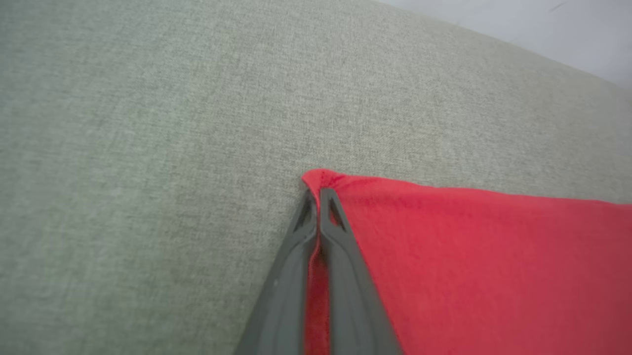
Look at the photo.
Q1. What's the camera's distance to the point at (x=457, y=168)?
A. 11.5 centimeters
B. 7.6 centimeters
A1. A.

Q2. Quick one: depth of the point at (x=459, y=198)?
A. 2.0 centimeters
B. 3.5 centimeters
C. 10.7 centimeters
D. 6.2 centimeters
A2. C.

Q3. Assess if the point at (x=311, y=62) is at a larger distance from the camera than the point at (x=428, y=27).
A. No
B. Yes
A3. A.

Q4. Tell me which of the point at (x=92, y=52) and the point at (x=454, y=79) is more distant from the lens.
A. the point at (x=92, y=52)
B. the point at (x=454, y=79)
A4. B.

